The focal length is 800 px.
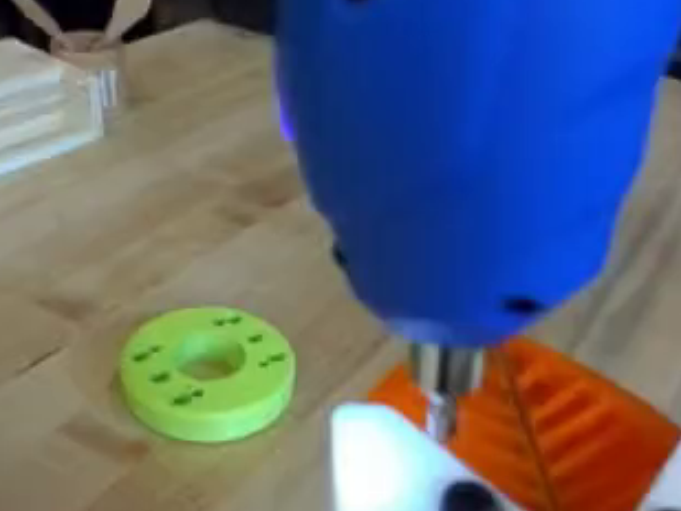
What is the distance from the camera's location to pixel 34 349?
434mm

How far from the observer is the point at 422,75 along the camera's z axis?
0.284ft

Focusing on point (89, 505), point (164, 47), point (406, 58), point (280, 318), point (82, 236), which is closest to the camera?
point (406, 58)

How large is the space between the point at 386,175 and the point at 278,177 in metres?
0.55

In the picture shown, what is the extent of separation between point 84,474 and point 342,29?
0.32 meters

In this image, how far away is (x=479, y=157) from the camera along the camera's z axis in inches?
3.50

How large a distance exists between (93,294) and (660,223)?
43.3 cm

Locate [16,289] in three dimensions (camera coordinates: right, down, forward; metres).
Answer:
(-0.198, 0.021, 0.479)

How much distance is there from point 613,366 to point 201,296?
25.2 cm

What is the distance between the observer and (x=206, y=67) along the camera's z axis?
2.754 feet

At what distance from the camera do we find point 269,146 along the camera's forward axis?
693mm

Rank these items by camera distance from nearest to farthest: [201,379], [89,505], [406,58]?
[406,58] < [89,505] < [201,379]

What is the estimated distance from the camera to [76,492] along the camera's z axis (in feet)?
1.16

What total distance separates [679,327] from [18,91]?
19.71 inches

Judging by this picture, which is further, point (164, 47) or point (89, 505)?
point (164, 47)

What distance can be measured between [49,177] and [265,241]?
18.1 centimetres

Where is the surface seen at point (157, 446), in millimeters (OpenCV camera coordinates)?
(-90, 93, 382)

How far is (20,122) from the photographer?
0.61 m

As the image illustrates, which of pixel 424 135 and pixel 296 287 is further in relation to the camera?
pixel 296 287

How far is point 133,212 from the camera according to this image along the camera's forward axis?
1.874 feet

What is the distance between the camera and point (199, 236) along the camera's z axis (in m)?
0.55

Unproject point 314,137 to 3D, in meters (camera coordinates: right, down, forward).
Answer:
(-0.003, -0.014, 0.098)

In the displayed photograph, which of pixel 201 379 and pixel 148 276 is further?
pixel 148 276
